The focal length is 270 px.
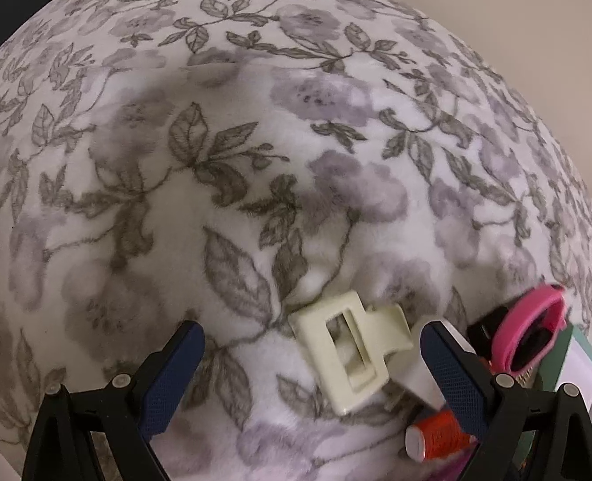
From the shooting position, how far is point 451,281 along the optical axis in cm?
16.2

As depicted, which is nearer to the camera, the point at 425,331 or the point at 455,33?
the point at 425,331

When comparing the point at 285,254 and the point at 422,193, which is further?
the point at 422,193

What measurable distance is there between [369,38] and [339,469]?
0.354 metres

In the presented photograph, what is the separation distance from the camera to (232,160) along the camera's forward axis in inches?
6.05

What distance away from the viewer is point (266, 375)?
13.0cm

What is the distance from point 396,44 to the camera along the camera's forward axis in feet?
0.708

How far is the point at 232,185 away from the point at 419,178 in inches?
4.97

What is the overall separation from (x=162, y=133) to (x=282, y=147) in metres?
0.078

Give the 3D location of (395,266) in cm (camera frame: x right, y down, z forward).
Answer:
(6.0, 1.6, 15.7)

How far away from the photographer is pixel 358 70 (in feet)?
0.629

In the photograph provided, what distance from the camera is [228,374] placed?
127 mm

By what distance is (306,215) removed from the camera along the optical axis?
15.4 centimetres

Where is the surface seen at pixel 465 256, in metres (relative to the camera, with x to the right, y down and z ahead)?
(0.120, 0.011, 0.168)

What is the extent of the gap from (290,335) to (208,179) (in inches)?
3.84

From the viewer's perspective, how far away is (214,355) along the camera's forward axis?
12.8 cm

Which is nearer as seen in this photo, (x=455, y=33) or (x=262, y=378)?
(x=262, y=378)

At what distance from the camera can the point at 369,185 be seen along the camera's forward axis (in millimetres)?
166

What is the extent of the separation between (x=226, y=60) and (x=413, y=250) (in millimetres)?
195

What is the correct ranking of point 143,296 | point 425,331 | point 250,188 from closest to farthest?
point 425,331 < point 143,296 < point 250,188

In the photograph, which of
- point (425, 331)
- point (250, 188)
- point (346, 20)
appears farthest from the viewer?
point (346, 20)

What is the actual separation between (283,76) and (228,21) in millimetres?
101

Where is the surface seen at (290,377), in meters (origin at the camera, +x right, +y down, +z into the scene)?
(-0.004, 0.073, 0.132)
